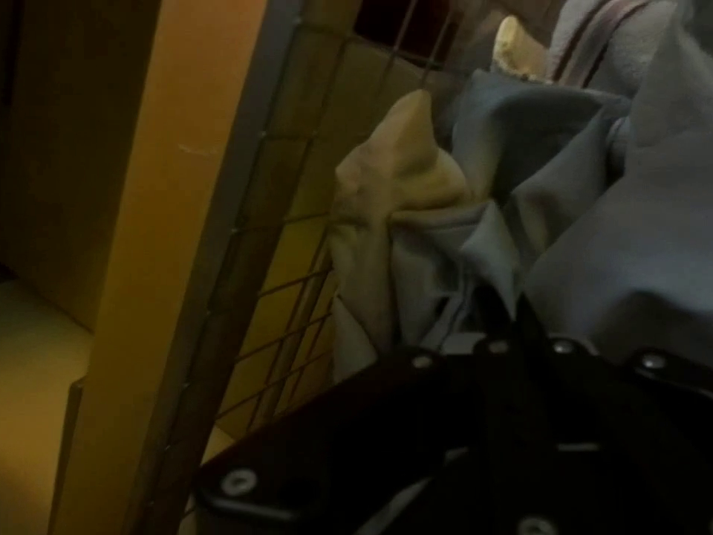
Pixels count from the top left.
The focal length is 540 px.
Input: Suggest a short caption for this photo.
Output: Gripper reaching into a laundry basket
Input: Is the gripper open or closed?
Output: The gripper looks closed or nearly closed, with its black fingers coming together near the grey cloth.
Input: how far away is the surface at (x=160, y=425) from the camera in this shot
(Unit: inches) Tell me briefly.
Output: Maybe 8.8 inches.
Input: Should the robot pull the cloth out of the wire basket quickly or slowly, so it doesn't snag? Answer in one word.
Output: Slowly
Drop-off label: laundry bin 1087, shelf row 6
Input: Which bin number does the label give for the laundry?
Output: Bin 1087
